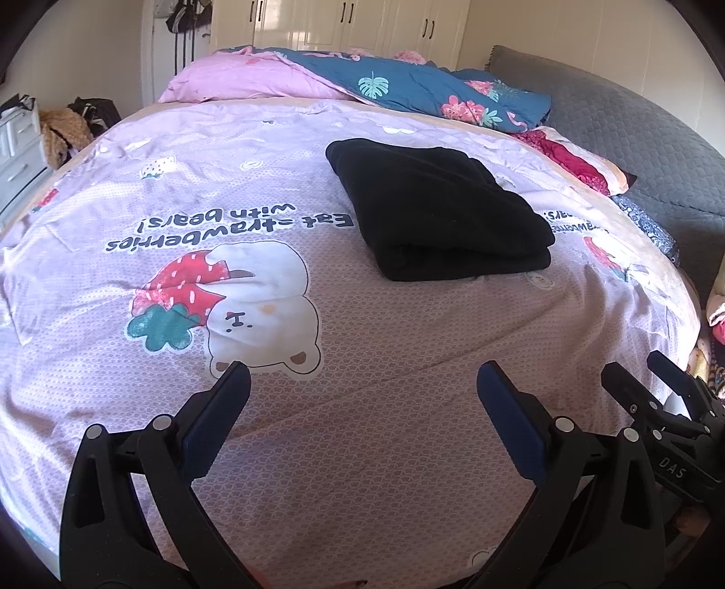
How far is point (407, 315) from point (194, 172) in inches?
13.56

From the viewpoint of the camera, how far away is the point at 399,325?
0.191 metres

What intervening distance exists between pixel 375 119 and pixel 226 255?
1.759ft

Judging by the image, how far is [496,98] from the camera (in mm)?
930

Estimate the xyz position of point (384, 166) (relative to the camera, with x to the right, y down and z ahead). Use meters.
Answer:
(0.023, -0.124, 0.265)

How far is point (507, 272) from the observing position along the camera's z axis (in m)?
0.249

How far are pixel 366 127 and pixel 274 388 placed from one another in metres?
0.568

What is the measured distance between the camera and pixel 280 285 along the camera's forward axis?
209 millimetres

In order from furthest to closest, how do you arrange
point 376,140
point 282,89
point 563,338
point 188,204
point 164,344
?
point 282,89 > point 376,140 > point 188,204 > point 563,338 > point 164,344

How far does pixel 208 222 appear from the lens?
0.255 m

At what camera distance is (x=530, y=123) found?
1004 mm

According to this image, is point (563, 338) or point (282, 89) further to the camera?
point (282, 89)

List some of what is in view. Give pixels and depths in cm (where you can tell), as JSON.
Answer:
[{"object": "lilac bed cover", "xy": [362, 430], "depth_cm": 13.6}, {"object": "black garment", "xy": [434, 209], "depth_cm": 22.1}, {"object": "grey headboard", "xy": [635, 132]}, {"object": "blue floral quilt", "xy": [434, 86], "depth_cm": 82.9}]

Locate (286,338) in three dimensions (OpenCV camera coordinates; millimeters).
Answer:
(-48, 32, 170)

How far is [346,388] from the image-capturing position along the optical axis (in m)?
0.153

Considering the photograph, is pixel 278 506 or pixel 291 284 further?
pixel 291 284

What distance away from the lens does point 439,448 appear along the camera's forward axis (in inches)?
5.15

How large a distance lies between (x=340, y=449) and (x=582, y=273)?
0.355 metres
